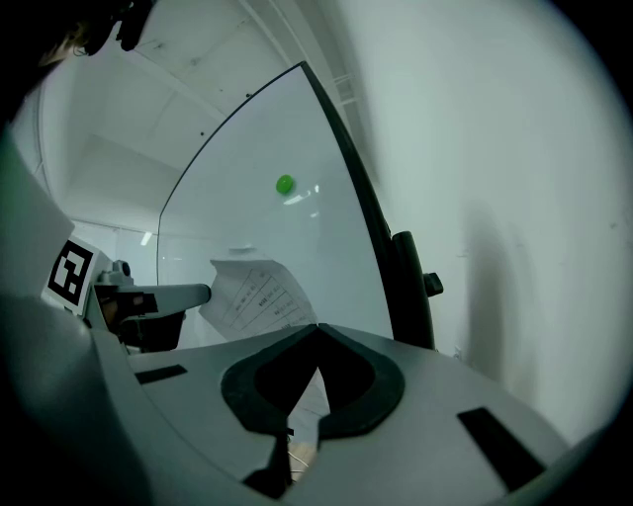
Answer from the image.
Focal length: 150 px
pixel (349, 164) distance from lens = 17.4 centimetres
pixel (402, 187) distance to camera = 119.5 centimetres
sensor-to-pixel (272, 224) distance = 22.0 centimetres
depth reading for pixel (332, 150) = 18.9 centimetres
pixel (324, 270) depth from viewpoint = 17.6 centimetres
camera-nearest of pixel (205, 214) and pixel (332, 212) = Pixel (332, 212)
